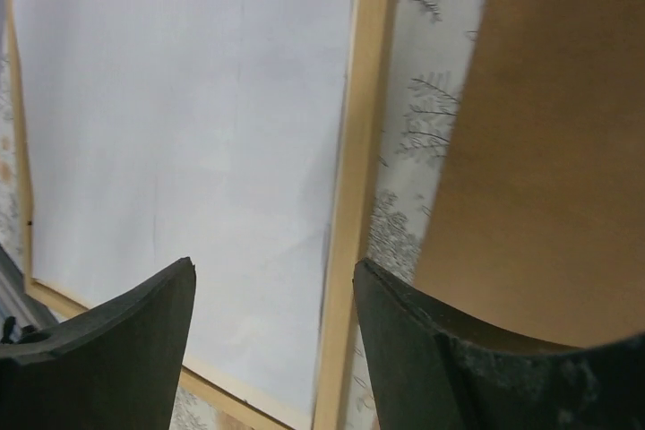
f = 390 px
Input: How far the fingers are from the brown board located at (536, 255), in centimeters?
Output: approximately 12.4 centimeters
